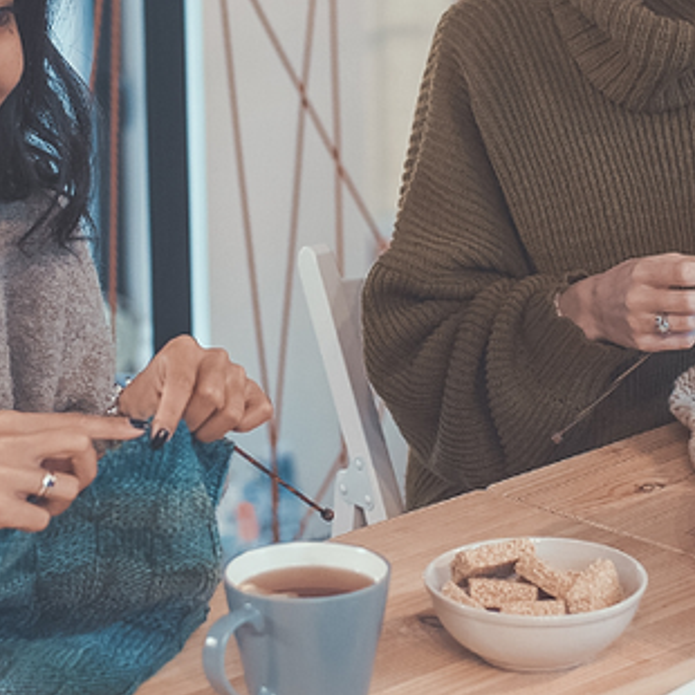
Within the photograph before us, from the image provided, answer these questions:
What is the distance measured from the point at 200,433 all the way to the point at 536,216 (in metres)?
0.59

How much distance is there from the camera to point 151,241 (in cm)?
212

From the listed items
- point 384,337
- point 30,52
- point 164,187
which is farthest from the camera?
point 164,187

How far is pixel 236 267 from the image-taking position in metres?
4.20

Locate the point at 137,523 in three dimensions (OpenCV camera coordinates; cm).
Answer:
(-13, 11, 102)

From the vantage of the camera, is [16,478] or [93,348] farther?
[93,348]

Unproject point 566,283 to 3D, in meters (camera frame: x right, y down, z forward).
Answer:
(0.20, -0.06, 1.51)

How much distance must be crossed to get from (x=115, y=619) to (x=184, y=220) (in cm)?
115

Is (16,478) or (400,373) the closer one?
(16,478)

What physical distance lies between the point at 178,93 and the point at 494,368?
0.73 metres

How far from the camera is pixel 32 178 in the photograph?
1.30 meters

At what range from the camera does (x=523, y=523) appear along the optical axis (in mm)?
1196

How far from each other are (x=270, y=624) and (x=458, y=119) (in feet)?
2.73

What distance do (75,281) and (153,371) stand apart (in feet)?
0.67

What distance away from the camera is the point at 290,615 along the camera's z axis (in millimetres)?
857

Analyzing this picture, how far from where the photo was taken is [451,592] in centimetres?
100

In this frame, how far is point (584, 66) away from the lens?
157 centimetres

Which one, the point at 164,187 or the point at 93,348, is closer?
the point at 93,348

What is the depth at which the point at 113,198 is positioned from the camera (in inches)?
84.8

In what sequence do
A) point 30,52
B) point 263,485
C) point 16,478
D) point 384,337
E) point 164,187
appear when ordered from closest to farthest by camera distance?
1. point 16,478
2. point 30,52
3. point 384,337
4. point 164,187
5. point 263,485

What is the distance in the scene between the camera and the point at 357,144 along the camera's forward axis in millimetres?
4458

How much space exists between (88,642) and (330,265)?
67 cm

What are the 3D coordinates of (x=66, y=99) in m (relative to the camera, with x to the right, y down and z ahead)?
(-0.22, -0.19, 1.33)
